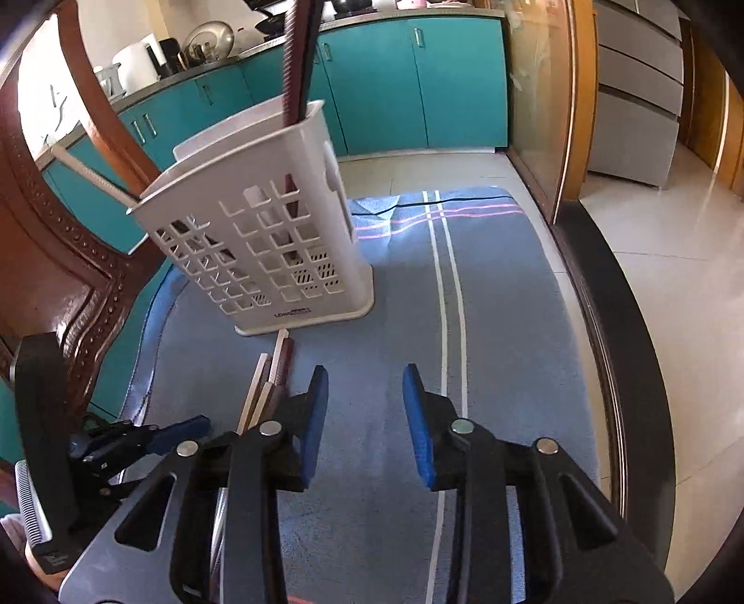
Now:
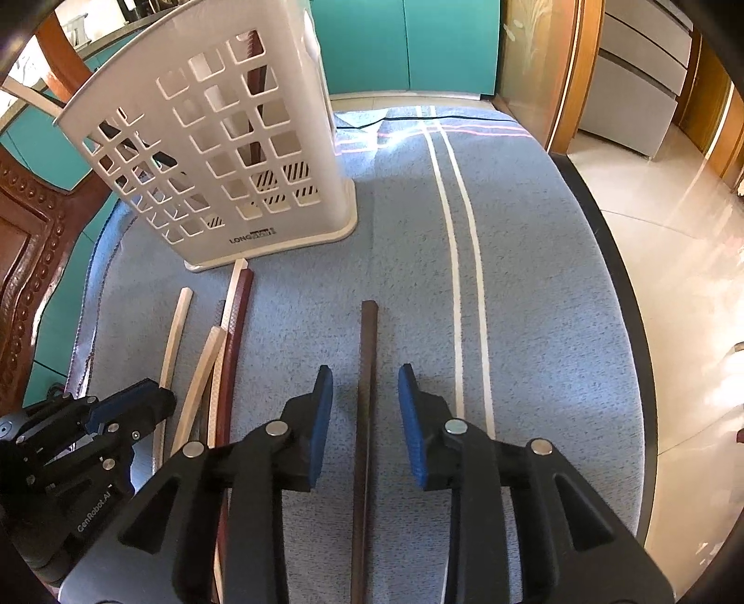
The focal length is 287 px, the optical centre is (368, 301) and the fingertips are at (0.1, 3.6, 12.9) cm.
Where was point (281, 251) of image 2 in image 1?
[315, 324]
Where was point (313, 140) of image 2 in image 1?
[337, 248]
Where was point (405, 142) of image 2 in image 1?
[413, 229]
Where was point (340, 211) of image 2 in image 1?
[360, 295]
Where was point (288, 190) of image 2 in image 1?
[319, 283]
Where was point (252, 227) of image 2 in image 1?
[292, 307]
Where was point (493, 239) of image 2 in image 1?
[478, 314]
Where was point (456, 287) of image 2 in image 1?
[444, 354]
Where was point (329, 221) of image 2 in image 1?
[352, 304]
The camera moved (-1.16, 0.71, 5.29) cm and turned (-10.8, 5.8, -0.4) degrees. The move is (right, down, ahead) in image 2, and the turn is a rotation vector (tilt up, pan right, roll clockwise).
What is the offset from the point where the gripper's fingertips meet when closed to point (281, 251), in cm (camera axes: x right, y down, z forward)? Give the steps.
Same point in image 1: (315, 324)
Lens distortion: too large to triangulate
Depth ≈ 17.0 cm
Right of the camera ≈ -5.4 cm
Down from the camera ≈ -3.1 cm
Offset = (right, down, depth) − fingertips = (-5.4, -3.1, 17.0) − (0.1, 3.6, 12.9) = (-5.5, -6.7, 4.1) cm
Would closing now pinch that exact spot? no
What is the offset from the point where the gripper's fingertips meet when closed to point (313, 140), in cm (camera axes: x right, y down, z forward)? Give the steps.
Same point in image 1: (337, 248)
Lens distortion: too large to triangulate
Depth ≈ 11.2 cm
Right of the camera ≈ -2.4 cm
Down from the camera ≈ -7.2 cm
Offset = (right, down, depth) − fingertips = (-2.4, -7.2, 11.2) − (0.1, 3.6, 12.9) = (-2.5, -10.8, -1.7) cm
Would closing now pinch that exact spot? no
